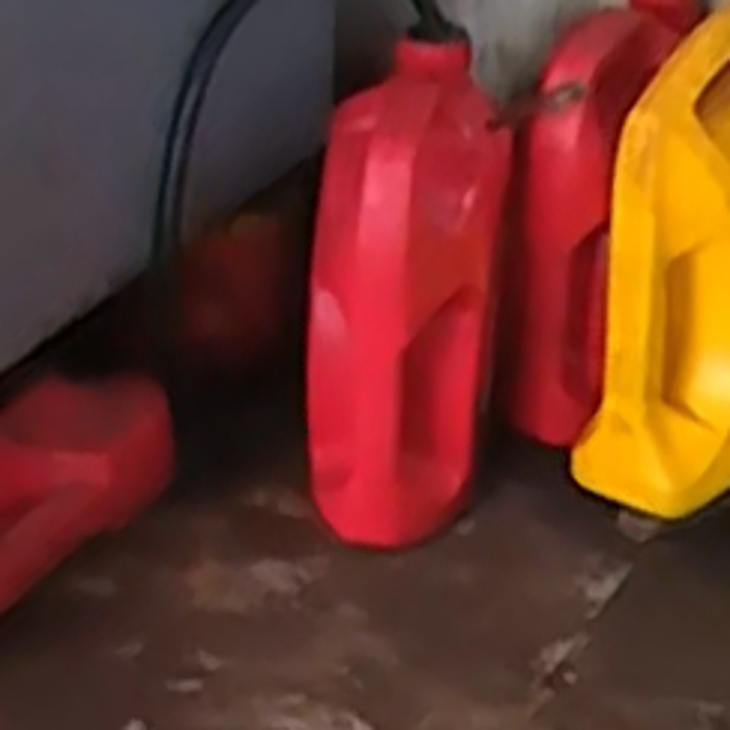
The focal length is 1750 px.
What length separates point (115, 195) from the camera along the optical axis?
93.6 centimetres

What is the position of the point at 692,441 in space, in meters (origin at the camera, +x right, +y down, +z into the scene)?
(0.194, 0.046, 1.043)

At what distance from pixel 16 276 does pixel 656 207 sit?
0.346 m

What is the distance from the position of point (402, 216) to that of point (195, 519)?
0.279 m

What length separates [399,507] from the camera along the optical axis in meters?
1.051

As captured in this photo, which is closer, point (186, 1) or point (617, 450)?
point (186, 1)

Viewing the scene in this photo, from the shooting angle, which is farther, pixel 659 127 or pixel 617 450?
pixel 617 450

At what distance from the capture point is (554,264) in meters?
1.072

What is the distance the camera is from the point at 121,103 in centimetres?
92.9

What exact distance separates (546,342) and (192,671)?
306 mm

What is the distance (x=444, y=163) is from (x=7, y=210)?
9.10 inches

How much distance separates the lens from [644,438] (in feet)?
3.421

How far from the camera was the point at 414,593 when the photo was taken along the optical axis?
1.048 meters

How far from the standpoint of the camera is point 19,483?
97.7 cm

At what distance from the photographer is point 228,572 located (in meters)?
1.071

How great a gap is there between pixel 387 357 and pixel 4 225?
0.223 meters

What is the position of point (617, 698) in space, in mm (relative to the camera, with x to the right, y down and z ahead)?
(145, 191, 994)

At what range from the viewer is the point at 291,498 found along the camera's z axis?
1.130 metres

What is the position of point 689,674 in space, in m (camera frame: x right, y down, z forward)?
(0.188, 0.179, 1.006)

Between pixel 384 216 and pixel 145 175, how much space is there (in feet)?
0.431

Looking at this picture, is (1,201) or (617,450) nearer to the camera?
(1,201)
